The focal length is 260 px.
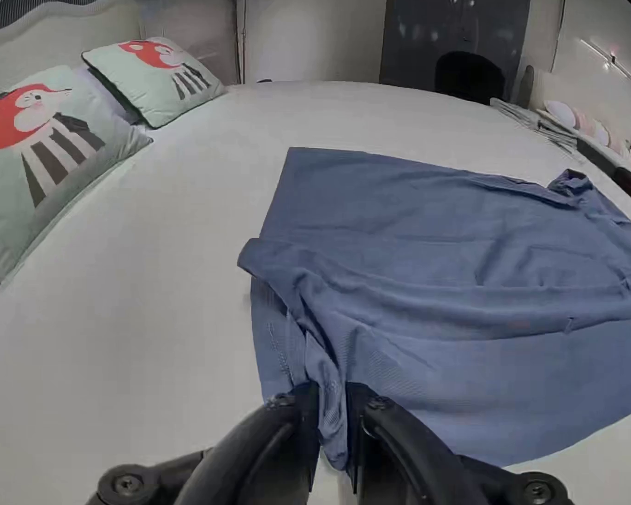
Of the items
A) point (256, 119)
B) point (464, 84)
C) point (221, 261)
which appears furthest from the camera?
point (464, 84)

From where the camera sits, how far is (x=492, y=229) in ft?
0.736

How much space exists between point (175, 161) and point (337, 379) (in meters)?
0.416

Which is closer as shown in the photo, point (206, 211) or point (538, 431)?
point (538, 431)

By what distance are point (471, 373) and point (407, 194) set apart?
200 millimetres

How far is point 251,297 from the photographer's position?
0.183 m

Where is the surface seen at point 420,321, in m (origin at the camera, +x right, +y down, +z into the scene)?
(0.068, 0.045, 0.157)

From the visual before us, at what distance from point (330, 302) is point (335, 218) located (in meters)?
0.098

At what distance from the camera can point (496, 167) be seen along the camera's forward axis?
0.354 metres

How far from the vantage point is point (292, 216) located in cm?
25.1

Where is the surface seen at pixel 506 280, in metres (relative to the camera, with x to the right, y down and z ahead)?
(0.155, 0.020, 0.176)

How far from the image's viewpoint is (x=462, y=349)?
0.142m

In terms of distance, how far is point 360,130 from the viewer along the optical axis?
1.436 feet

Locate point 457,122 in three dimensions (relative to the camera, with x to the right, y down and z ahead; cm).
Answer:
(35.1, -34.3, 55.6)

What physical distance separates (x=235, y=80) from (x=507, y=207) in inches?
96.70

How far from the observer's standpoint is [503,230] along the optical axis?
0.733ft

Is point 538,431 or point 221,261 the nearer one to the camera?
point 538,431

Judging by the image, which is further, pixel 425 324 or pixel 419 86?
pixel 419 86

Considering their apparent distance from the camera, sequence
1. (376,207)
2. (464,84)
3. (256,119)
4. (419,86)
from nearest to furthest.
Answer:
(376,207) → (256,119) → (464,84) → (419,86)

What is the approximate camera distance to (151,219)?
268mm

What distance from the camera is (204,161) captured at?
14.37 inches

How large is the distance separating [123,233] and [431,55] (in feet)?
9.317

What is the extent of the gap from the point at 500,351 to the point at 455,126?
563 mm
